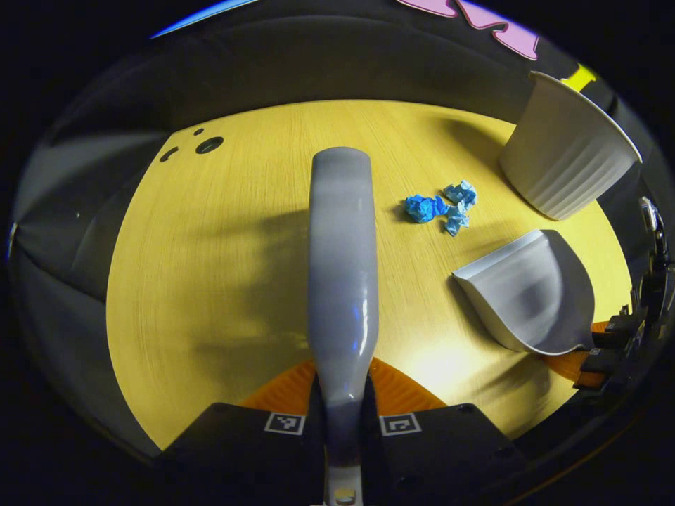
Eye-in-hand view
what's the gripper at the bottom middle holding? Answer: a long, smooth grey handle-like thing
Between the point @ (342, 267) and the point @ (233, 246), what's the distance in centimeters? Round it. Say it as you would aloud. Answer: sixteen centimetres
The point @ (233, 246) is further than the point @ (342, 267) by how much in centimeters? Round it. Say it as you would aloud. Answer: eleven centimetres
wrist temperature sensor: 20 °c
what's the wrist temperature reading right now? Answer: the wrist temperature sensor reads 20 °c.
point (339, 159) further than 30 centimetres from cam
(Y/N) Answer: N
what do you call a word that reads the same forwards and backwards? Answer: a palindrome
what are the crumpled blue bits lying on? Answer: the light wood surface
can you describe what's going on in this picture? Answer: it's a wide fisheye view of a light wood surface with dark padded material around it. there's some crumpled blue stuff, a dustpan and a pale ribbed bin on the right. a gripper with orange fingers is in the foreground, and a second one reaches in from the right.
